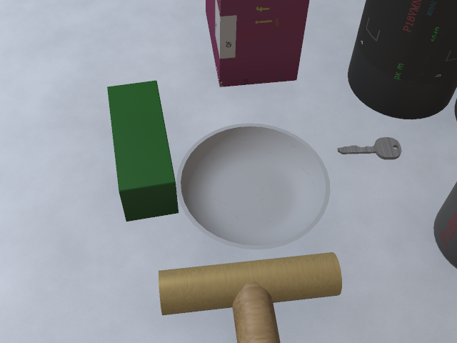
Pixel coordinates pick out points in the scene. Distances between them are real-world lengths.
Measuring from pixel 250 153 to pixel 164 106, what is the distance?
0.086 m

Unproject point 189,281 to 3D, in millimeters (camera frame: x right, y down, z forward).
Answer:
(-23, 65, 335)

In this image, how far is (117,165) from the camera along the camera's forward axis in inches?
14.56

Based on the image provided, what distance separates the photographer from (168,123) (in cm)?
44.2

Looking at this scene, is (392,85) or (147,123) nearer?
(147,123)

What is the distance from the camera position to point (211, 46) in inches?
19.52

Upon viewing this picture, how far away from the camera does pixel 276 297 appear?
13.40 inches

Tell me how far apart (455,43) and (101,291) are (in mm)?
290

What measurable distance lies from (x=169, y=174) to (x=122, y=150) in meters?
0.038

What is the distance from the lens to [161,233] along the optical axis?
38.4cm

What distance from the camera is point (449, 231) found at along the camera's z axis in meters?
0.359

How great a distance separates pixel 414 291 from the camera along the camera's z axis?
1.189 feet

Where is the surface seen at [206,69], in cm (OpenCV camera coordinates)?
(-1.9, -8.7, 47.9)

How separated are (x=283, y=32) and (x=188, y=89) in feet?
0.299

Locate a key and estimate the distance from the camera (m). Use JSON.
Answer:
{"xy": [378, 148], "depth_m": 0.427}

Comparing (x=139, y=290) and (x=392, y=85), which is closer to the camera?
(x=139, y=290)

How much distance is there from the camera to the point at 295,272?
1.114ft

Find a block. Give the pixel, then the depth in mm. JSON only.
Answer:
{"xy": [141, 151], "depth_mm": 377}

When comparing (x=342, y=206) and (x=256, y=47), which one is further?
(x=256, y=47)
